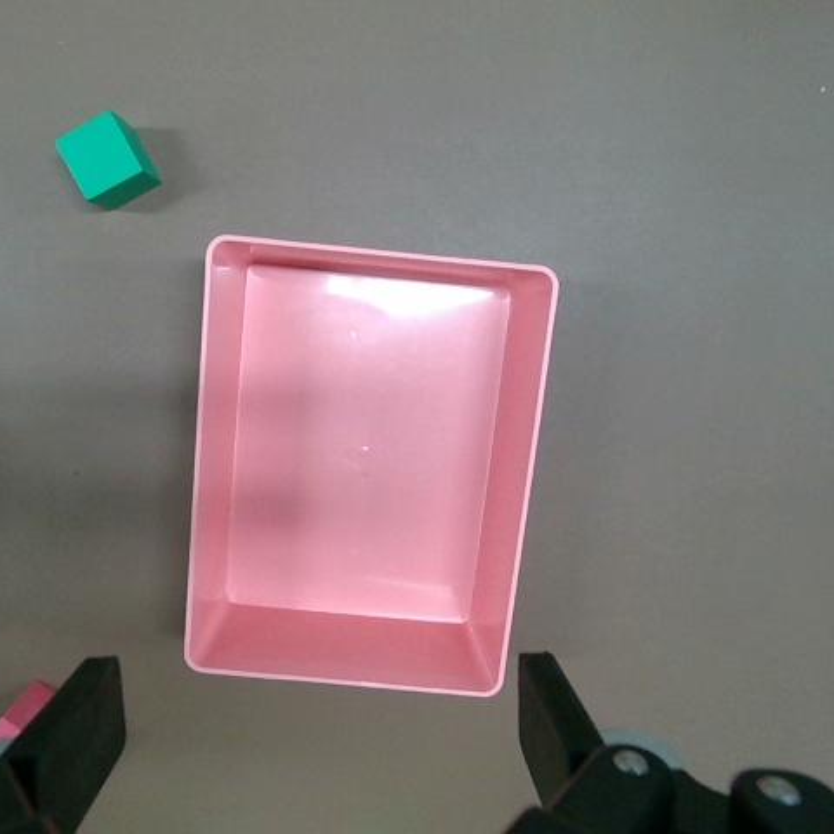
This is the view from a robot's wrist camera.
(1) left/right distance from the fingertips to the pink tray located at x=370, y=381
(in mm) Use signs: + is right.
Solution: +19
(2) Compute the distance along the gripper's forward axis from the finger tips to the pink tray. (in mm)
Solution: 418
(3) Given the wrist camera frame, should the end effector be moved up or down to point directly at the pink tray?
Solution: up
